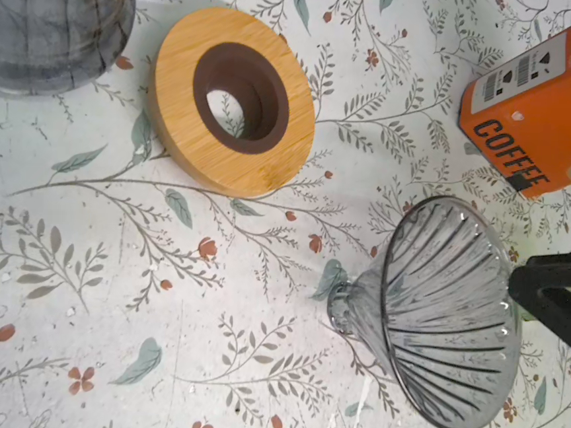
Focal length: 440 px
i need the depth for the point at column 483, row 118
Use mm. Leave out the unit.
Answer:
390
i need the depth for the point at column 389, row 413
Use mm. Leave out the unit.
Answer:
305
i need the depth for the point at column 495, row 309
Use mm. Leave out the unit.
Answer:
264
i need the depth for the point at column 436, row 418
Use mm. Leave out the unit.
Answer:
211
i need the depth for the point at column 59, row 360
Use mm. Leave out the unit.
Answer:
196
